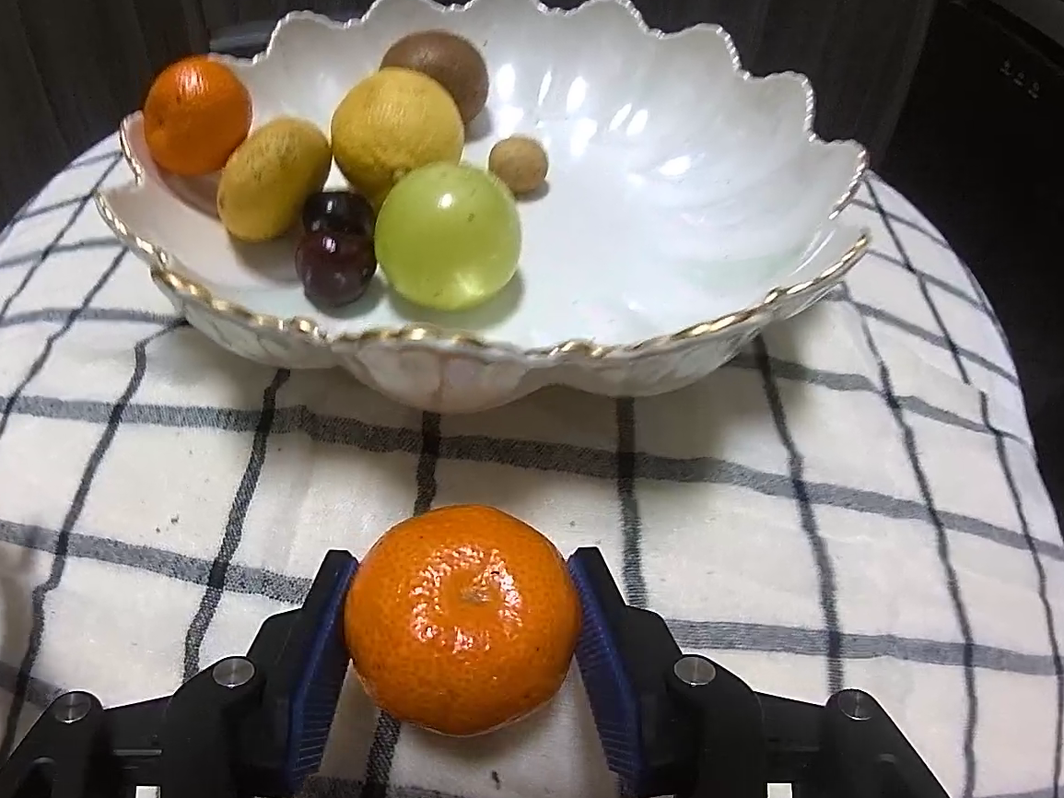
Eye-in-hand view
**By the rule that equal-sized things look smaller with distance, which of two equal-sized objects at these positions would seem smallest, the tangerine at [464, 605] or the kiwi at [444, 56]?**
the kiwi

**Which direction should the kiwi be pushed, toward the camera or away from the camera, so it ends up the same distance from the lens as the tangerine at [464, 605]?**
toward the camera

